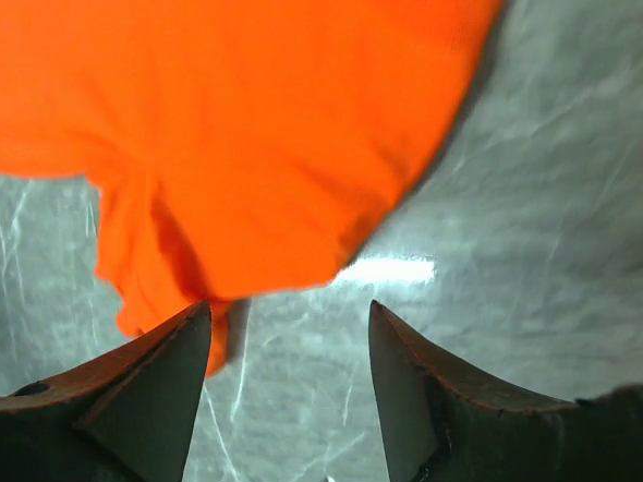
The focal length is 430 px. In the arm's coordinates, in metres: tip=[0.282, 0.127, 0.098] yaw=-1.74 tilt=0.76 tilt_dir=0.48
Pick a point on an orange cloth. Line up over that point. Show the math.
Orange cloth: pixel (249, 135)
Spot straight below the gripper: (379, 251)
Offset right in the image: about -0.075 m
Offset up in the image: about 0.057 m
Image right, in the arm's axes = (cos(yaw), sin(yaw)) = (cos(-1.74), sin(-1.74)) = (-0.168, -0.986)
Image up, in the arm's axes = (-sin(yaw), cos(yaw)) = (0.986, -0.168)
Move = offset right * image right + offset up * image up = -0.075 * (-0.168, -0.986) + 0.057 * (0.986, -0.168) = (0.069, 0.064) m
Target = tip + move = (0.282, 0.127) + (0.069, 0.064) = (0.351, 0.191) m
Distance to move = sqrt(0.069^2 + 0.064^2) = 0.094 m
Lined up before moving (within 0.02 m)? 0.094 >= 0.02, so no
